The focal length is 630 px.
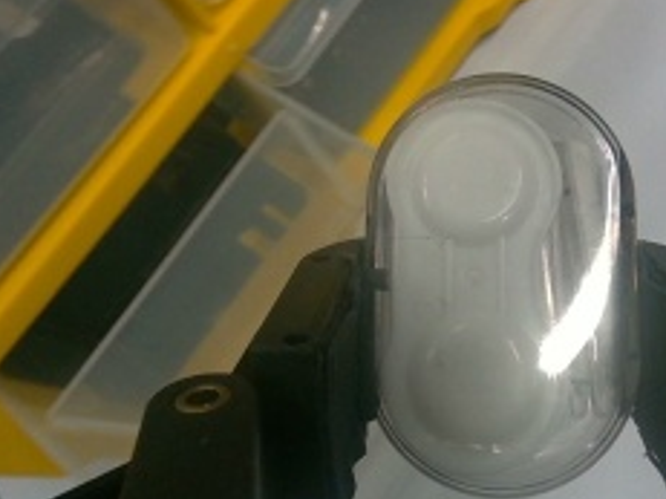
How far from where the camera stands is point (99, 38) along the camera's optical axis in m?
0.183

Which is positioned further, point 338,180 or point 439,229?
point 338,180

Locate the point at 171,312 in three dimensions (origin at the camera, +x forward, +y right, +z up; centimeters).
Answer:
(19.7, -4.7, -1.9)

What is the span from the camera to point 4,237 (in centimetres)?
17.9

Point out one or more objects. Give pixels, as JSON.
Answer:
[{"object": "clear plastic capsule", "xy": [500, 278]}, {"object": "clear drawer", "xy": [194, 286]}]

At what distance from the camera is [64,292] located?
0.214 meters

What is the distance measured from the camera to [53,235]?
182 millimetres

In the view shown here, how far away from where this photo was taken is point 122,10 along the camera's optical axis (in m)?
0.183

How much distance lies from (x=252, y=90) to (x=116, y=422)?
0.356ft

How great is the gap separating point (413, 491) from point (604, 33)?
219 millimetres

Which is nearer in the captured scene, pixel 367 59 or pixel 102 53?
pixel 102 53

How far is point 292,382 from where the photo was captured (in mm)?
74

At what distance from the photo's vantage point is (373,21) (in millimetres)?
251

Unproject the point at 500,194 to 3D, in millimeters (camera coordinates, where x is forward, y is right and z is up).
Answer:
(78, 22, 7)

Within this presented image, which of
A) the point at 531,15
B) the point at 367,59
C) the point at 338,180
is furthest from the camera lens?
the point at 531,15

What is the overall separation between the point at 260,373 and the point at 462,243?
1.15 inches

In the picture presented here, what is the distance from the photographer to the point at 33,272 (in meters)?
0.181

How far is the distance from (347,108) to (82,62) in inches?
4.21
